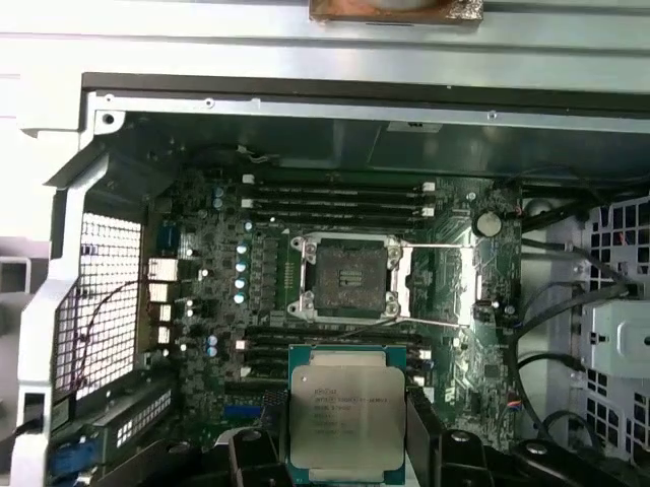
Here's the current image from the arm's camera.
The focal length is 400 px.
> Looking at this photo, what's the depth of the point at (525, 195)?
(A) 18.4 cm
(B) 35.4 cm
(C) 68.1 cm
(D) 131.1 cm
B
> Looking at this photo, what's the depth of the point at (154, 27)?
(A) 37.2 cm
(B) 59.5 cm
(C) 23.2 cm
A
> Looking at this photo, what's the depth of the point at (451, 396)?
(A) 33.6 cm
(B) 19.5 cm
A
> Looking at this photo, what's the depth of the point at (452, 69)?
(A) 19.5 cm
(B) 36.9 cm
B
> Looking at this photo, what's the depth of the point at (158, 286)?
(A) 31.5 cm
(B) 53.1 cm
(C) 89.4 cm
A
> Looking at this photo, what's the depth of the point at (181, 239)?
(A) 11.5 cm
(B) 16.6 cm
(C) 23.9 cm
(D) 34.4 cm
D
